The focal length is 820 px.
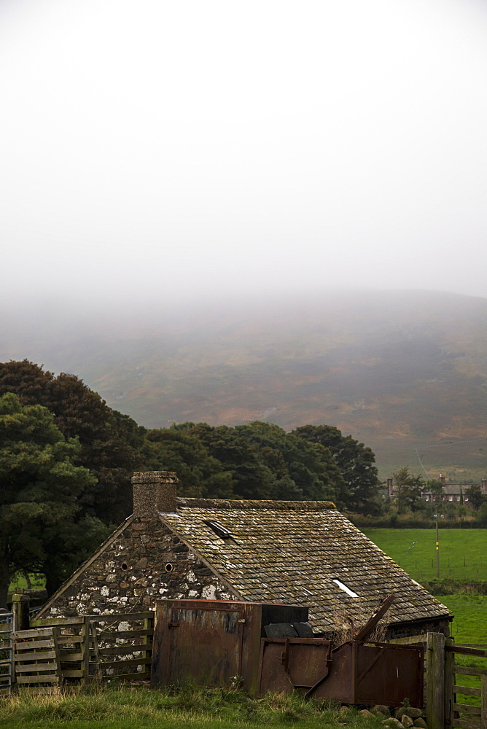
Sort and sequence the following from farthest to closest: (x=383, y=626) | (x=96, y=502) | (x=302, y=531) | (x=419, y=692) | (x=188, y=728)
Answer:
1. (x=96, y=502)
2. (x=302, y=531)
3. (x=383, y=626)
4. (x=419, y=692)
5. (x=188, y=728)

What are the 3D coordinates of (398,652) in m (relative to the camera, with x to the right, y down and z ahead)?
(2.68, 4.98, 14.15)

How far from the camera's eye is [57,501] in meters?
38.2

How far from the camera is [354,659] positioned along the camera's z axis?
13.5 meters

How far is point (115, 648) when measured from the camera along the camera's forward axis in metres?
15.6

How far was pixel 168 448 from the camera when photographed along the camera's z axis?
70.2 meters

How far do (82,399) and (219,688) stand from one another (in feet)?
131

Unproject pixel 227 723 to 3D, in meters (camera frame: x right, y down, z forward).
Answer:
(-0.24, 5.25, 11.97)

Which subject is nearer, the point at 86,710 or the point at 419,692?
the point at 86,710

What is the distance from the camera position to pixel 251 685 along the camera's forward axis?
14141 mm

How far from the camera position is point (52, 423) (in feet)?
145

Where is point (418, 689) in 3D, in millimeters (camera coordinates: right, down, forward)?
(3076, 5697, 14367)

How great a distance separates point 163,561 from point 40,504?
18.4 metres

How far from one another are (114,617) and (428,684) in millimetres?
5653

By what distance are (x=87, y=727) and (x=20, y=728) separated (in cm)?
90

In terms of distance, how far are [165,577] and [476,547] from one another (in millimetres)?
55026

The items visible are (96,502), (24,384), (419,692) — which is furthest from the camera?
(24,384)

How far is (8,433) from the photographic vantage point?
40.9 meters

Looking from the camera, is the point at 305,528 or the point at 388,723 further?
the point at 305,528

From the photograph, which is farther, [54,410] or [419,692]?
[54,410]

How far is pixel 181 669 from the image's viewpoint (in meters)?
14.9

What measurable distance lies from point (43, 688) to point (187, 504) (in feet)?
28.3

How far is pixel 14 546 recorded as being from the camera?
3812cm
